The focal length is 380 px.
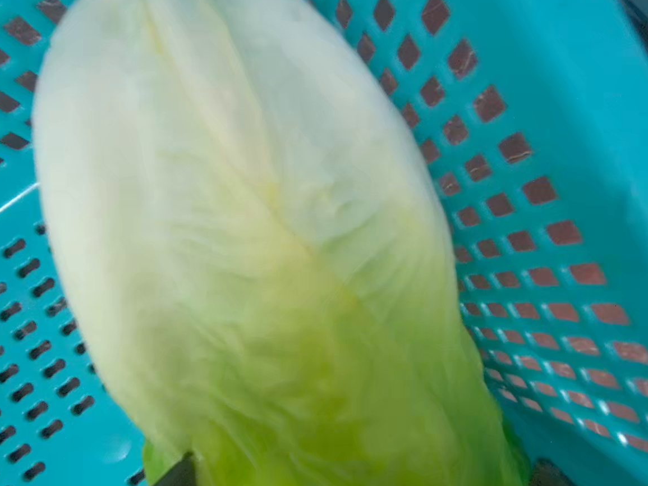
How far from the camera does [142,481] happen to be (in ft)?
0.536

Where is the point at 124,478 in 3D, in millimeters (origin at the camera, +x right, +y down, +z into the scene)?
(-82, 92, 163)

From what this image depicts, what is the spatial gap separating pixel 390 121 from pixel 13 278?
0.160m

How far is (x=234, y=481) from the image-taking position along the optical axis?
0.275 ft

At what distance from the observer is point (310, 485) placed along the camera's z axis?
82mm

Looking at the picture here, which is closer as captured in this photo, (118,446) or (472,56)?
(472,56)

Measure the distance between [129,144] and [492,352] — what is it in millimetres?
130

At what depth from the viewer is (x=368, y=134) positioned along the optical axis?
88 millimetres

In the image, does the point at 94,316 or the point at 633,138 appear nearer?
the point at 633,138

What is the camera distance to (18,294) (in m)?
0.162

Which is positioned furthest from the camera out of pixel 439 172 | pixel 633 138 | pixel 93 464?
pixel 93 464

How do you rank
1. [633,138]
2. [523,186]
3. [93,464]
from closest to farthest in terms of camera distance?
[633,138] → [523,186] → [93,464]

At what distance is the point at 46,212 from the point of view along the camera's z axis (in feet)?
0.304

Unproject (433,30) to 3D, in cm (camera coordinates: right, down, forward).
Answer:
(2.6, -4.5, 8.7)

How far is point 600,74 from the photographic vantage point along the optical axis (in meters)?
0.062

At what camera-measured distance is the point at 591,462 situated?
11.3cm

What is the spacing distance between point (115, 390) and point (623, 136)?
114mm

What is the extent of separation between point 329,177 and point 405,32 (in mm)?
37

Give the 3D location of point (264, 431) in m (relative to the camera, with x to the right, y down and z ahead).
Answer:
(-0.013, 0.039, 0.083)

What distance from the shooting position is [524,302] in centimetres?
10.5

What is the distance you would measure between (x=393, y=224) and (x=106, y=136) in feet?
0.212

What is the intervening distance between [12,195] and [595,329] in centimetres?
20.1

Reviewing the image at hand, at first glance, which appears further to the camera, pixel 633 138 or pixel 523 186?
pixel 523 186
